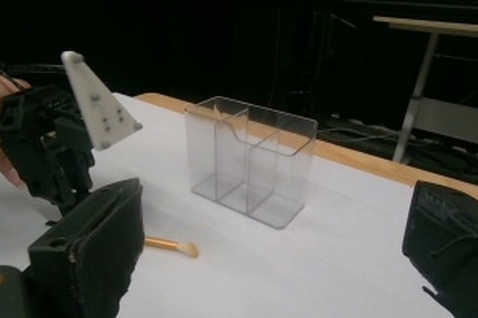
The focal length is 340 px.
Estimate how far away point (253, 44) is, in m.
1.459
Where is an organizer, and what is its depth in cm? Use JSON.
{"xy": [266, 149], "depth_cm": 31.2}
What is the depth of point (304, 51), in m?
1.827
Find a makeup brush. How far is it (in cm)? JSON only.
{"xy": [187, 248], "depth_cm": 31.3}
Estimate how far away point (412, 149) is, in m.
1.920
